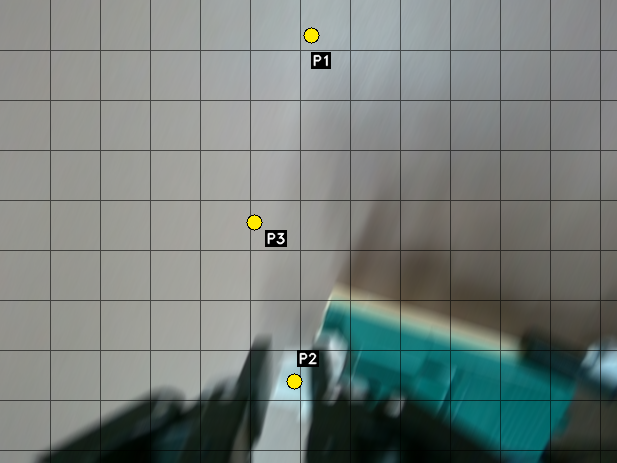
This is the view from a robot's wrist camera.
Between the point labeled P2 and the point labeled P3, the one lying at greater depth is the point labeled P3.
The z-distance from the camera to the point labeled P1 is 17.4 cm.
